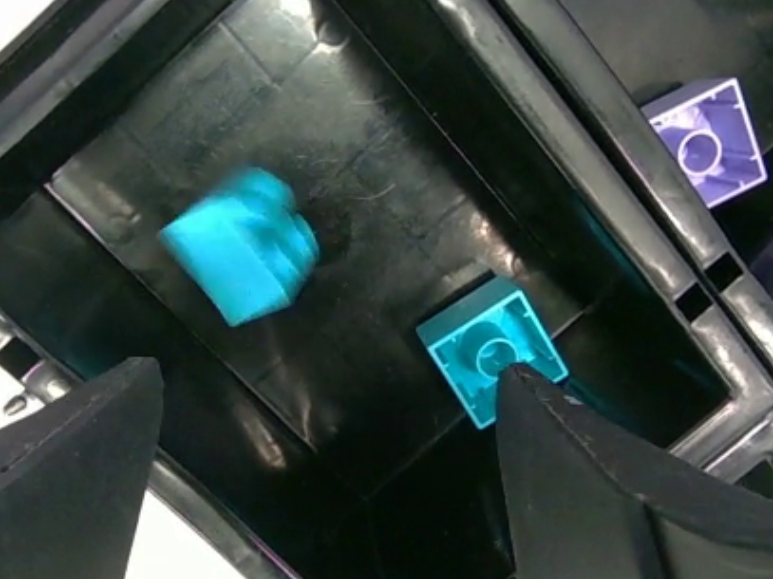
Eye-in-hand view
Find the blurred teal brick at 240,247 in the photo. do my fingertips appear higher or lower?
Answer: lower
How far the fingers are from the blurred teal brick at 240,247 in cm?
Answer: 4.6
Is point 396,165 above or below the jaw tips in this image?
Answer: above
